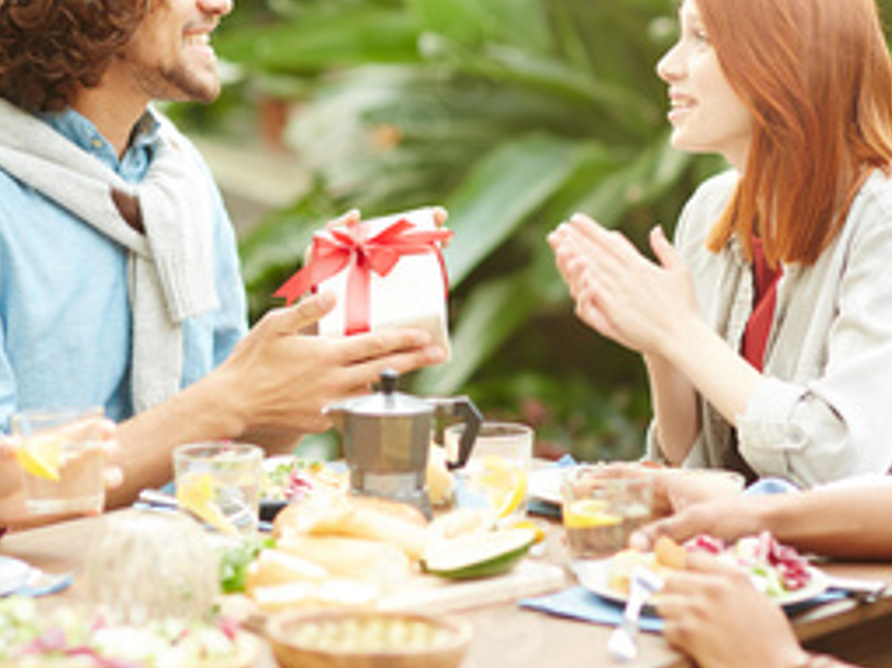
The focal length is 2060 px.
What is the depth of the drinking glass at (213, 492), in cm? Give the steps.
Opposite edges: (227, 440), (226, 533)
True size ≈ 11.6 cm
Size in pixels = √((227 - 226)² + (533 - 440)²) = 93 px
Distance from the camera = focal length · true size / size in pixels = 2060 · 11.6 / 93 = 256.9 cm
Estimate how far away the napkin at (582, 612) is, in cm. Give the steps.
Opposite edges: (520, 600), (662, 626)
True size ≈ 16.1 cm
Size in pixels = √((662 - 520)² + (626 - 600)²) = 144 px
Distance from the camera = focal length · true size / size in pixels = 2060 · 16.1 / 144 = 230.3 cm
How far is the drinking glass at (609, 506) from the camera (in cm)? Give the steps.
Opposite edges: (561, 512), (656, 512)
True size ≈ 11.9 cm
Size in pixels = 656 - 561 = 95 px
Distance from the camera = focal length · true size / size in pixels = 2060 · 11.9 / 95 = 258.0 cm
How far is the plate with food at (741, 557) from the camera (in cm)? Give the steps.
Opposite edges: (575, 573), (828, 578)
True size ≈ 29.1 cm
Size in pixels = √((828 - 575)² + (578 - 573)²) = 253 px
Distance from the camera = focal length · true size / size in pixels = 2060 · 29.1 / 253 = 236.9 cm
